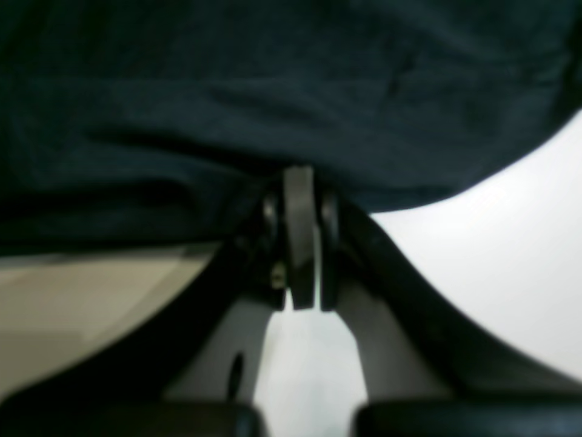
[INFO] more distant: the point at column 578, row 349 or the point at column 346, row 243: The point at column 578, row 349
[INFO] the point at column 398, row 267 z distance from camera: 0.071 m
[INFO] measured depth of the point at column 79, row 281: 0.124 m
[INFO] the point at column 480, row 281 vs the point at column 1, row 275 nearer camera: The point at column 1, row 275
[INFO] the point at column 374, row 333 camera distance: 0.072 m
